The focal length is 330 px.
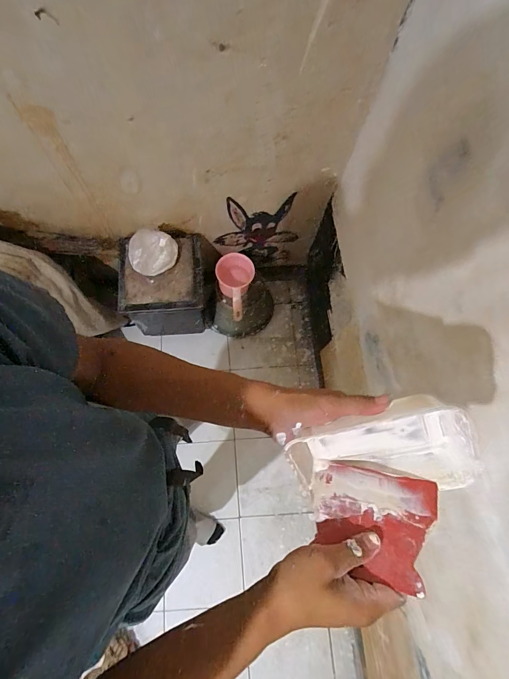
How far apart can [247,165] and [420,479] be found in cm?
88.6

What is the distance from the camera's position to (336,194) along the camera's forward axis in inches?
42.82

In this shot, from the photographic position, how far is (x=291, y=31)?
0.688 m

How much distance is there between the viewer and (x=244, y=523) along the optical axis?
4.041 ft

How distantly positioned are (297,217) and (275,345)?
51.4 centimetres

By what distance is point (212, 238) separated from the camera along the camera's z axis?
3.968 feet

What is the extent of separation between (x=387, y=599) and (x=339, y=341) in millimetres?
882

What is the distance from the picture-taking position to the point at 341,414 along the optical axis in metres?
0.338

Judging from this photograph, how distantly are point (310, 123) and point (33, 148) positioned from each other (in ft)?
2.256

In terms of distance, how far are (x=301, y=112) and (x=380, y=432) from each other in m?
0.819

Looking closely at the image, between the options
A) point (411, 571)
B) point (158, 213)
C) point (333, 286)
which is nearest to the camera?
point (411, 571)

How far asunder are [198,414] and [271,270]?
3.656 feet

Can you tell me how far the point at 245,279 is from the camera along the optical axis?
121.1cm

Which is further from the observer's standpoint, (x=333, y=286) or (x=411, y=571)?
(x=333, y=286)

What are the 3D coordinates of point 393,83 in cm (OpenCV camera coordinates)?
(28.9, -54.1, 76.7)

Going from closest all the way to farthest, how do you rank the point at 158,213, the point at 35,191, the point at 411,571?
the point at 411,571, the point at 35,191, the point at 158,213

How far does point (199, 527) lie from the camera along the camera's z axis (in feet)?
3.752

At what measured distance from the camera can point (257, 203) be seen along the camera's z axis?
3.601 feet

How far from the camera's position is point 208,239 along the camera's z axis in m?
1.198

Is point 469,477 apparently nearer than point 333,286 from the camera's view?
Yes

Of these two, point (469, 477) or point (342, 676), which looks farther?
point (342, 676)

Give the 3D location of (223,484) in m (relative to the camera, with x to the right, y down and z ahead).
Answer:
(-0.127, 0.577, 1.275)

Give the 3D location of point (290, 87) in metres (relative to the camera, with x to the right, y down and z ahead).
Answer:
(0.075, -0.563, 0.792)
